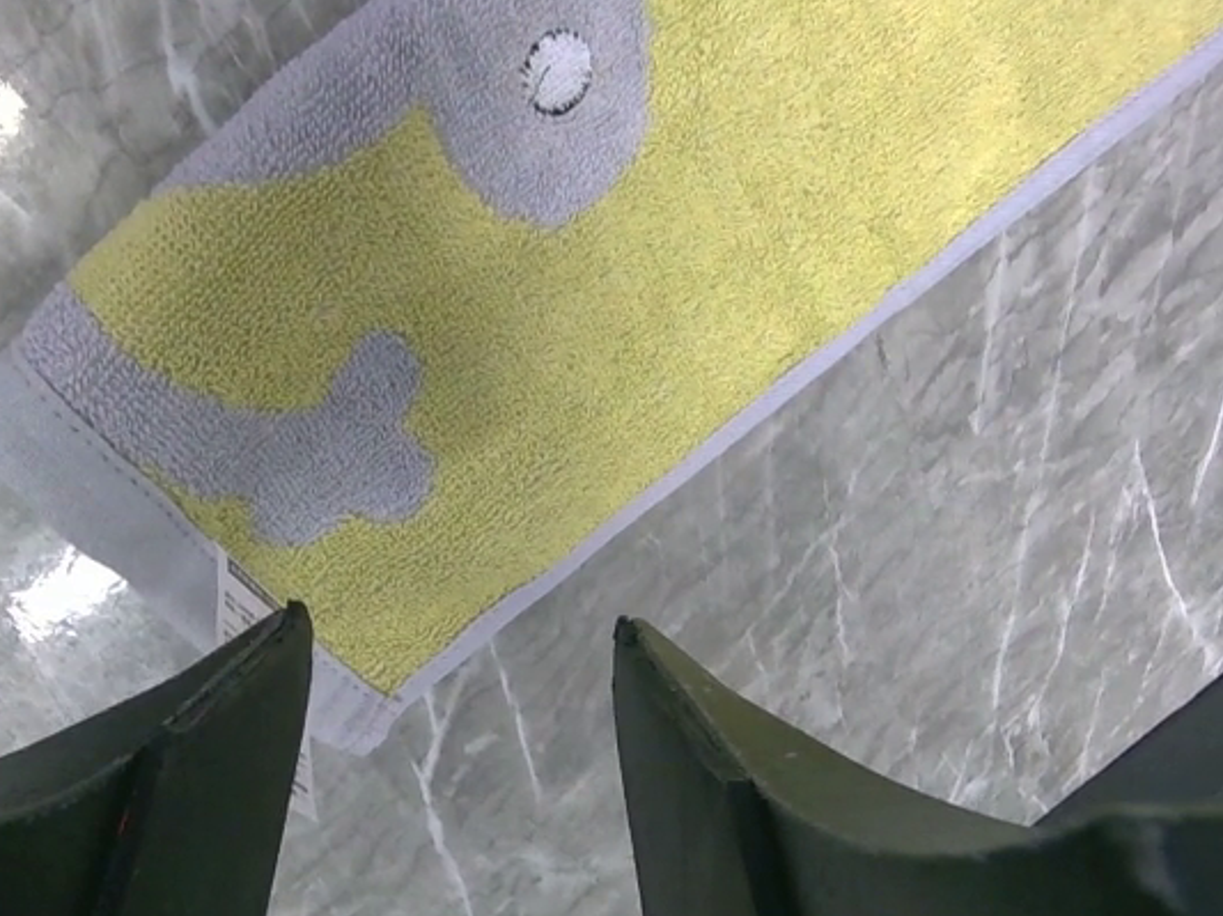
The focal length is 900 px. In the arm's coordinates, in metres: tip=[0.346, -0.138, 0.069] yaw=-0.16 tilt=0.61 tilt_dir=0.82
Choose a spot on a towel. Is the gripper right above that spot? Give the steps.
Towel: pixel (522, 246)
Where the gripper would land: (384, 527)
Offset right in the picture ≈ 0.030 m
Offset up in the picture ≈ 0.058 m
Picture right, in the arm's axes = (cos(yaw), sin(yaw)) = (cos(-0.16), sin(-0.16)) = (0.987, -0.159)
Picture up, in the arm's axes = (-sin(yaw), cos(yaw)) = (0.159, 0.987)
Move = offset right × picture right + offset up × picture up = 0.030 × (0.987, -0.159) + 0.058 × (0.159, 0.987) = (0.039, 0.052) m
Target = tip + move = (0.346, -0.138) + (0.039, 0.052) = (0.385, -0.086) m
Length of the move = √(0.039² + 0.052²) = 0.065 m
Lined up (within 0.02 m)? 0.065 ≥ 0.02, so no
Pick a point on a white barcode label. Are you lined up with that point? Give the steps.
White barcode label: pixel (239, 604)
Where the gripper would land: (384, 527)
Offset right in the picture ≈ -0.031 m
Offset up in the picture ≈ -0.013 m
Picture right, in the arm's axes = (cos(yaw), sin(yaw)) = (cos(-0.16), sin(-0.16)) = (0.987, -0.159)
Picture up, in the arm's axes = (-sin(yaw), cos(yaw)) = (0.159, 0.987)
Move = offset right × picture right + offset up × picture up = -0.031 × (0.987, -0.159) + (-0.013) × (0.159, 0.987) = (-0.033, -0.008) m
Target = tip + move = (0.346, -0.138) + (-0.033, -0.008) = (0.313, -0.146) m
Length of the move = √((-0.033)² + (-0.008)²) = 0.034 m
Lined up (within 0.02 m)? 0.034 ≥ 0.02, so no
